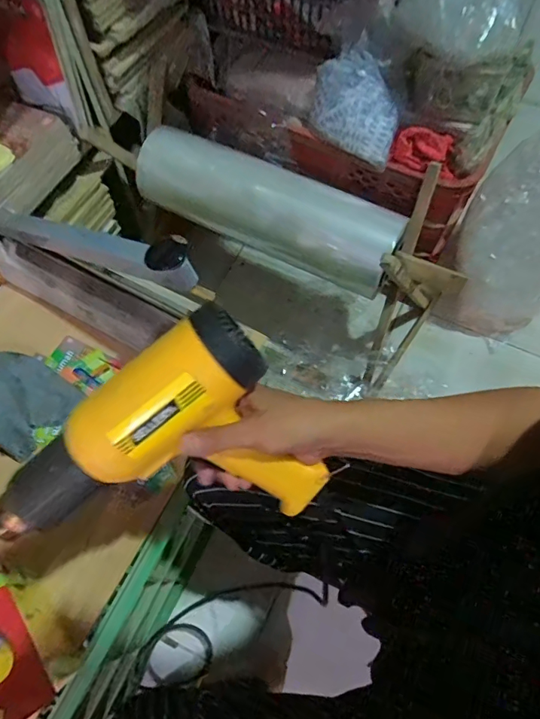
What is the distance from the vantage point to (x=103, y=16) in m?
0.679

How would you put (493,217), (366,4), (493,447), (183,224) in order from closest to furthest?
(493,447), (366,4), (493,217), (183,224)

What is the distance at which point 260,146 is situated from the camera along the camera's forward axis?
3.074 ft

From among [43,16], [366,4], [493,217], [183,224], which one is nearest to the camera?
[43,16]

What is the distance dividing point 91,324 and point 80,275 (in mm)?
83

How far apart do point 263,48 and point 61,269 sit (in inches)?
23.81

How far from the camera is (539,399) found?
0.394 meters

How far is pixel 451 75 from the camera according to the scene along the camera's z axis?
74.4 centimetres

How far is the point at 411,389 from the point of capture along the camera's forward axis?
0.927m

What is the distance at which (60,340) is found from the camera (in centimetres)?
67.8

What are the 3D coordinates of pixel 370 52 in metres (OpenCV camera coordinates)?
(0.166, -0.506, 0.771)

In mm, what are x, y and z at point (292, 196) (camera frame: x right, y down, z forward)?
(37, -265, 763)

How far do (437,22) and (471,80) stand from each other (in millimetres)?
122

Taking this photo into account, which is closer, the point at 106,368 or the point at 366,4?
the point at 106,368

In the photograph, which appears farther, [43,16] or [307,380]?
[307,380]

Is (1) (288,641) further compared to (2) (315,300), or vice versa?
(2) (315,300)

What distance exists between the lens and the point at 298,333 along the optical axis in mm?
1061

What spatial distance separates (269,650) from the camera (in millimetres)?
732

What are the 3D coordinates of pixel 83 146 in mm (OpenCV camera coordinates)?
(-299, -342, 751)

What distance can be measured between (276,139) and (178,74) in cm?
21.9

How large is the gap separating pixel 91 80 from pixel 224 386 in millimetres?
651

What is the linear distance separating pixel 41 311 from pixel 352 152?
58.8 centimetres

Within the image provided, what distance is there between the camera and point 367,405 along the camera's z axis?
380 millimetres
